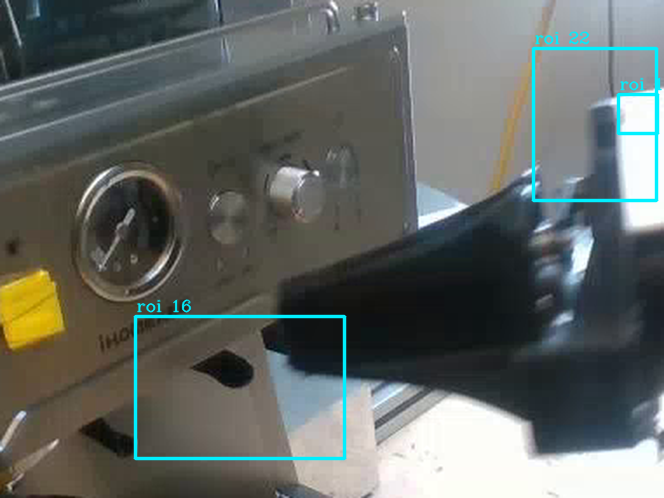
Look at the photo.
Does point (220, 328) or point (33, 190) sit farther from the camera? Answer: Looks like point (220, 328).
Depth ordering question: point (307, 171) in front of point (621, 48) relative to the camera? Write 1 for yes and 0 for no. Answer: 1
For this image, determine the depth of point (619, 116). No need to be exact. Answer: I'd say 25 cm.
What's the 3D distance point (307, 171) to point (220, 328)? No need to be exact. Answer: ~7 cm
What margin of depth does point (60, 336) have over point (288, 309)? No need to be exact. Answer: 7 cm more distance.
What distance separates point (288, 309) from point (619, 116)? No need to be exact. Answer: I'd say 9 cm.
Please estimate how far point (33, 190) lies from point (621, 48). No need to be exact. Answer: ~125 cm
